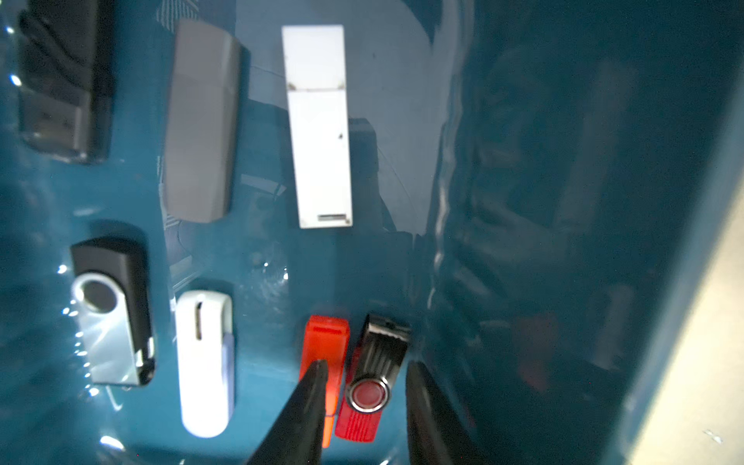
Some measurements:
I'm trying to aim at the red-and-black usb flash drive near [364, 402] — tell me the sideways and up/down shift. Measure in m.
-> left: 0.002 m and down: 0.007 m
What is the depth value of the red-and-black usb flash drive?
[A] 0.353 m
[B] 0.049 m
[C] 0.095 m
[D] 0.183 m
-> C
